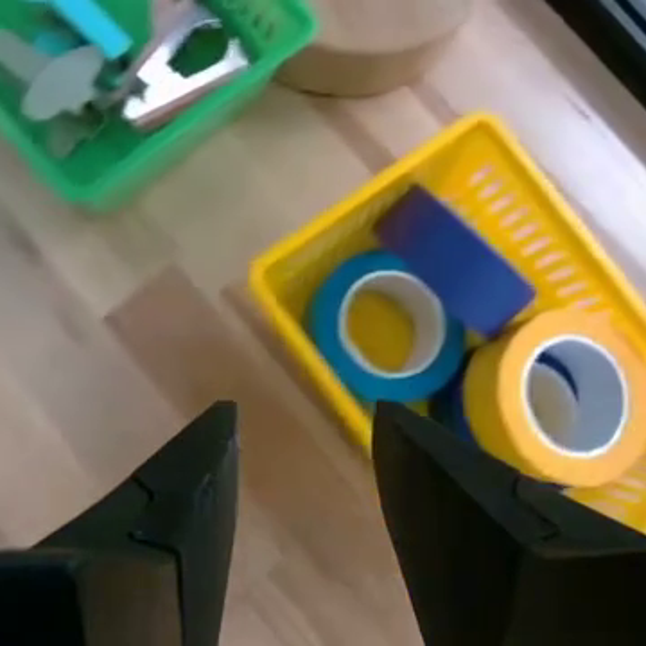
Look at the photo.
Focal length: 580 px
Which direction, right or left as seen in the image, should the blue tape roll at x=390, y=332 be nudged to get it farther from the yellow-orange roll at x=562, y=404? Left.
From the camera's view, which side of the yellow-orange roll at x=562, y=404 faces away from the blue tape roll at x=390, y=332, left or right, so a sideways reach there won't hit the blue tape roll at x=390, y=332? Right.
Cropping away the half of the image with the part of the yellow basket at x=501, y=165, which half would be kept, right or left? Left.
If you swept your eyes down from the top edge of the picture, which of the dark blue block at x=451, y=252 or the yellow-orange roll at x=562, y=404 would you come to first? The dark blue block.
